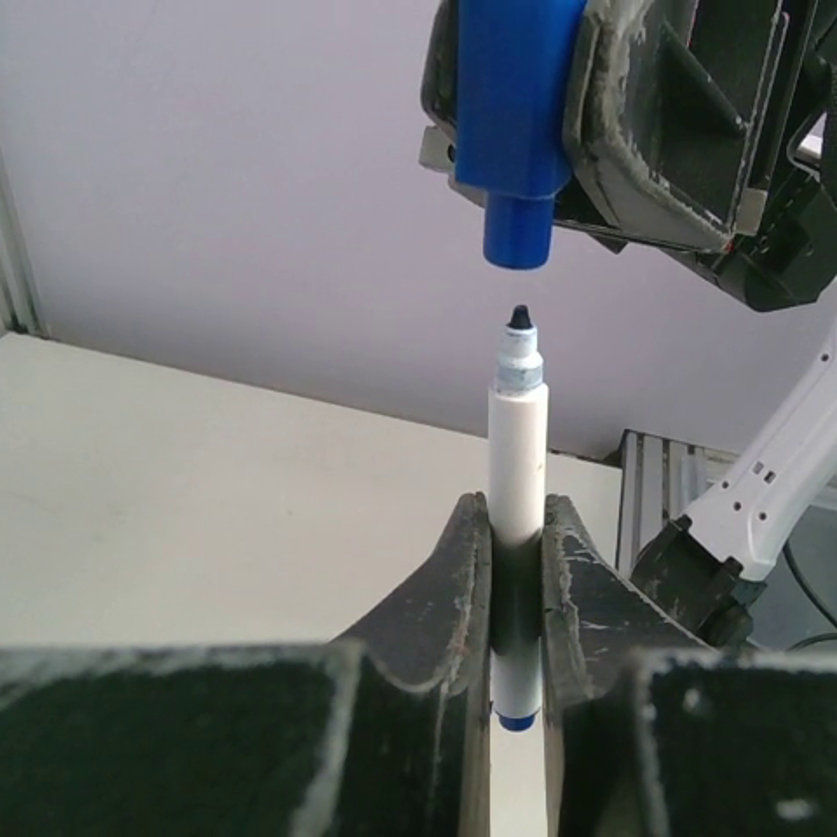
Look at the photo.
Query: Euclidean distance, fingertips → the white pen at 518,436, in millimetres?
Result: Distance is 39 millimetres.
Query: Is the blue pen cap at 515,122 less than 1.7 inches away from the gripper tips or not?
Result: No
